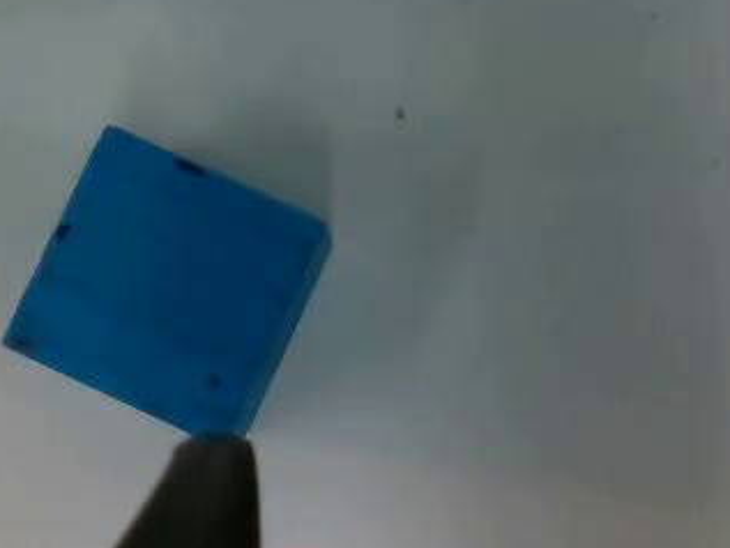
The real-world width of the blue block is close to five centimetres.
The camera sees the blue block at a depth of twenty-eight centimetres.
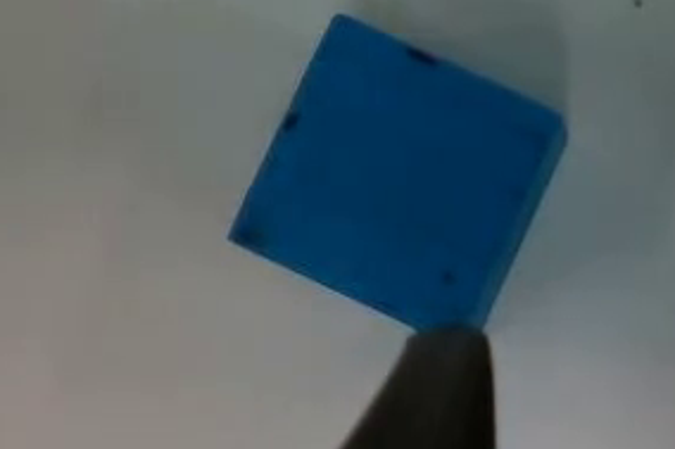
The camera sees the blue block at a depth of twenty-eight centimetres.
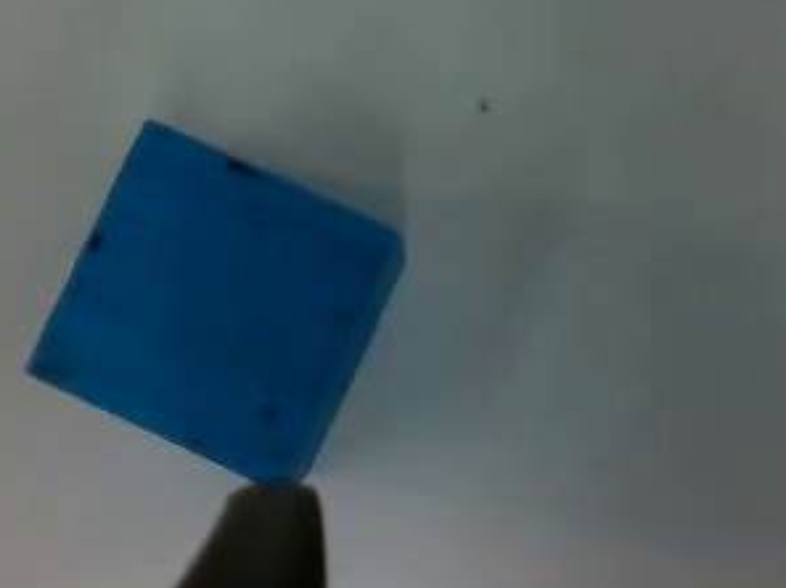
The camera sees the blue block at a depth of twenty-eight centimetres.
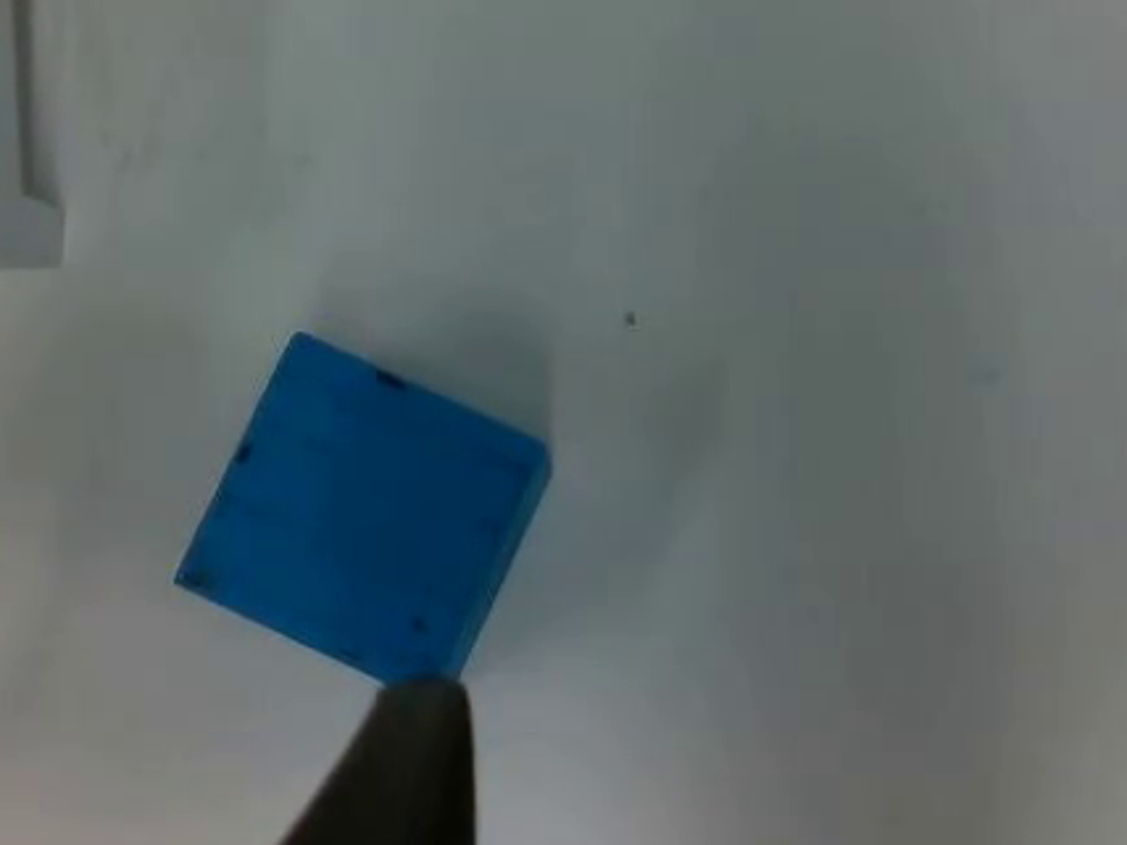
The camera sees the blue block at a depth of twenty-eight centimetres.
